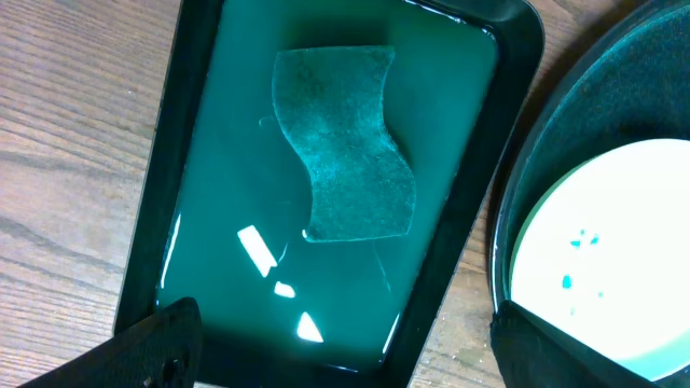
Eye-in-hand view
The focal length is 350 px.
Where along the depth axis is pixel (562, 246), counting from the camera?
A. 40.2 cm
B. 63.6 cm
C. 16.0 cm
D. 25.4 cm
D
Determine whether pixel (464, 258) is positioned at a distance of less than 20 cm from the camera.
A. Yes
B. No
B
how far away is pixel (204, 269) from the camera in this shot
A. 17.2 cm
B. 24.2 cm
B
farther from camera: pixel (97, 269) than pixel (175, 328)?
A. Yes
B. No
A
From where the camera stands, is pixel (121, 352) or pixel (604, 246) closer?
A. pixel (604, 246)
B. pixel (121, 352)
B
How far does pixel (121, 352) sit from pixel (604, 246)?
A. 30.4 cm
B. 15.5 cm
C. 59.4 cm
A
